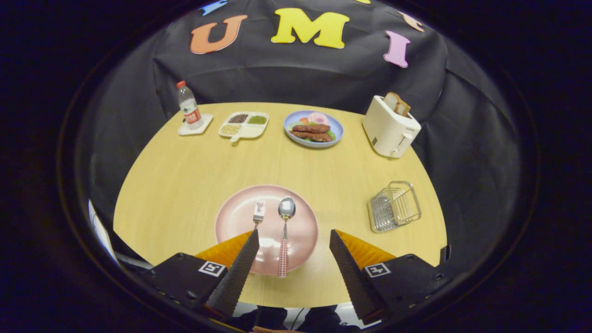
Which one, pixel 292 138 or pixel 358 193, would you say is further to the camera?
pixel 292 138

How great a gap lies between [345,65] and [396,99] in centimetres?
35.3

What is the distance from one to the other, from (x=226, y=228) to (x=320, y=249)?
0.194 m

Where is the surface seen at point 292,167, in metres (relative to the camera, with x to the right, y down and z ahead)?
(-0.020, -0.005, 0.388)

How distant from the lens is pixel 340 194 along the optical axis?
0.352m

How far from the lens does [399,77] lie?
1.672 feet

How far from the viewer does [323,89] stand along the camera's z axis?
25.41 inches

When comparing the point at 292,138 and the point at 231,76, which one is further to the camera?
the point at 231,76

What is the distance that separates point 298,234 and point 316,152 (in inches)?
10.53

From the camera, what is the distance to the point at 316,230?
260 mm

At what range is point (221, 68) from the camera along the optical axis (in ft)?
1.607

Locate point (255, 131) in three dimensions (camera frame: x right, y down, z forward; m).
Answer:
(-0.143, -0.139, 0.446)

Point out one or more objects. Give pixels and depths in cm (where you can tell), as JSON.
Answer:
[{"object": "white toaster", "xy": [389, 127], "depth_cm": 37.6}, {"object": "water bottle", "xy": [188, 106]}, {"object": "spoon", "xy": [286, 217], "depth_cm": 29.0}, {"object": "fork", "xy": [258, 213], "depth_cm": 28.6}, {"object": "pink plate", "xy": [236, 217], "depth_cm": 27.0}, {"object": "wire cutlery holder", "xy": [394, 206]}]

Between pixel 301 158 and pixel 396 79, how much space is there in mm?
757

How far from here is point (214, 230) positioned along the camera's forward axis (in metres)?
0.223

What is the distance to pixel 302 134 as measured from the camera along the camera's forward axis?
1.439ft

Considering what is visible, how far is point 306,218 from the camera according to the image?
11.27 inches

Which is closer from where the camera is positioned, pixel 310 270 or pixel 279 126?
pixel 310 270
